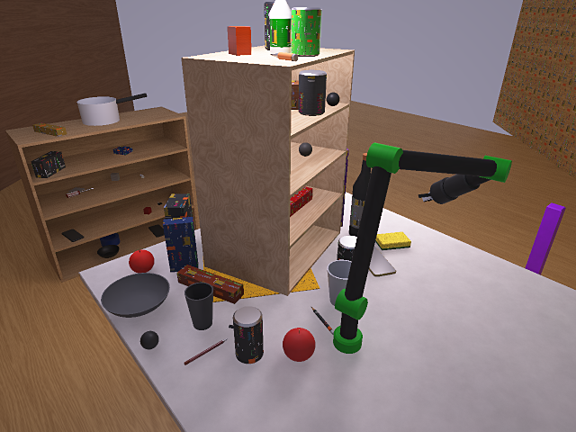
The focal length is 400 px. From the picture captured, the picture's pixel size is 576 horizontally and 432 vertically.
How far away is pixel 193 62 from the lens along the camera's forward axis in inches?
37.58

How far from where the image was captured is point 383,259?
1288 mm

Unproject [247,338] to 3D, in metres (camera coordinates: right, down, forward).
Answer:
(-0.088, 0.271, 0.879)

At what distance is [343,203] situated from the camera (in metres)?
1.45

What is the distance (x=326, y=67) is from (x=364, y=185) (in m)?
0.39

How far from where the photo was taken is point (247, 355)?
2.961 feet

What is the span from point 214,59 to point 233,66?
0.06 meters

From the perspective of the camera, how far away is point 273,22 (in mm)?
1039

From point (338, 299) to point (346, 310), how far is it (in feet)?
0.10

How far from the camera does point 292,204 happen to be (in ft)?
3.94

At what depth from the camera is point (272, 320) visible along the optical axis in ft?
3.44

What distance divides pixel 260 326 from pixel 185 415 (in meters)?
0.23

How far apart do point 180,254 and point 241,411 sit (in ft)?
1.77

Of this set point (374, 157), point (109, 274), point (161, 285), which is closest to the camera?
point (374, 157)

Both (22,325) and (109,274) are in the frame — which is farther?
(22,325)

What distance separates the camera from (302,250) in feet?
4.35

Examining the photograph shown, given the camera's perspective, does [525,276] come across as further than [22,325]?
No

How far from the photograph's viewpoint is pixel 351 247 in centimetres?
116.3

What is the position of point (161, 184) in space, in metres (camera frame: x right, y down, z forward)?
(-0.781, -0.197, 2.460)

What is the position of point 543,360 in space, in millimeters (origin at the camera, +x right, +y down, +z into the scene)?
(600, 340, 937)

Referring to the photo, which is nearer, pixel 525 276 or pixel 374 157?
pixel 374 157

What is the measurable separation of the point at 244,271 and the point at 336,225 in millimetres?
416

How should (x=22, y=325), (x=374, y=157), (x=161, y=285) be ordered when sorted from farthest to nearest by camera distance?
(x=22, y=325)
(x=161, y=285)
(x=374, y=157)
